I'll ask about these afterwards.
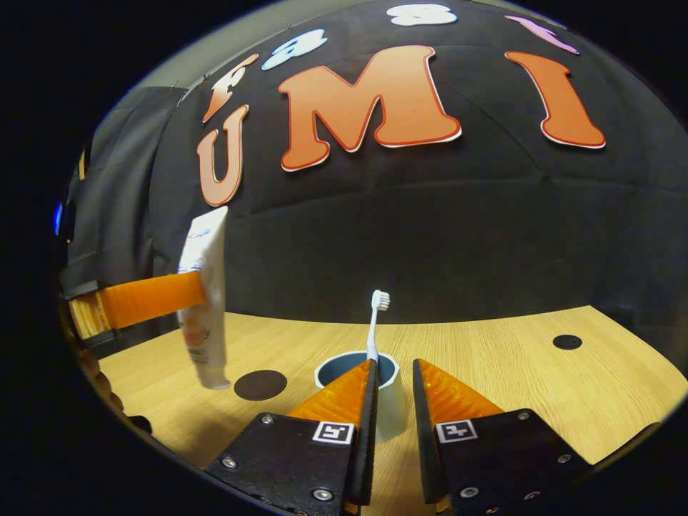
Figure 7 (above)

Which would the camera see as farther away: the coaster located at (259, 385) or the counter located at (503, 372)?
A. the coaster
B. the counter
A
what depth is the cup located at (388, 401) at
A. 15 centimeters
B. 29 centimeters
A
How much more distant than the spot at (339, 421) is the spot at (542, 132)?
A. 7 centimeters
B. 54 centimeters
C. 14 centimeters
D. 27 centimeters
C
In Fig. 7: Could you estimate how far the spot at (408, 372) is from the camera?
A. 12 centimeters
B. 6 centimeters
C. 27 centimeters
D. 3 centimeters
C
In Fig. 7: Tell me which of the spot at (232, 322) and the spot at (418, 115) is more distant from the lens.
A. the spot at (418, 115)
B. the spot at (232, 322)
B
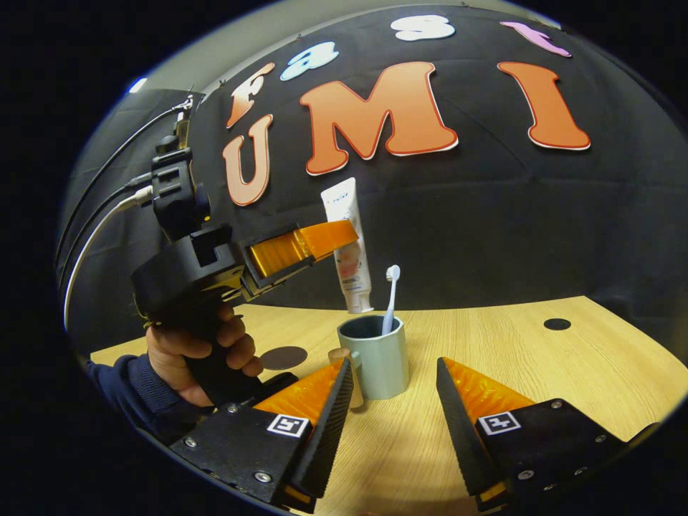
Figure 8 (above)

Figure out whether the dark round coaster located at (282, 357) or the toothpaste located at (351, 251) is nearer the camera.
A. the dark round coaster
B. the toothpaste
B
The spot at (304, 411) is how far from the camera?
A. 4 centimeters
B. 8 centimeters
B
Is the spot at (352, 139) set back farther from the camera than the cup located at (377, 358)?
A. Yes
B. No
A
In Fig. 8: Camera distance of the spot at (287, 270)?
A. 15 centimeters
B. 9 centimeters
A
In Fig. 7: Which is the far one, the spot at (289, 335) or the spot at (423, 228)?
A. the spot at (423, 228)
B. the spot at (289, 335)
B
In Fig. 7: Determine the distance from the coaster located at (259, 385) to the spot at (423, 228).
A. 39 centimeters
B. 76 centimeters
A
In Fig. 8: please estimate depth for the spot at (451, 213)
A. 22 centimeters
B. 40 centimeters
B
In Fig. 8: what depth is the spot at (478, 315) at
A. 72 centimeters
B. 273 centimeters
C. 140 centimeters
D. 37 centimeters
D
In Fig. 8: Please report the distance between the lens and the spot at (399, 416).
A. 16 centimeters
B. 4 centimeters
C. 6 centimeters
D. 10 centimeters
A
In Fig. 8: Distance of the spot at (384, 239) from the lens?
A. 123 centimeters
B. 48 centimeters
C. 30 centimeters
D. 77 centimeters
B
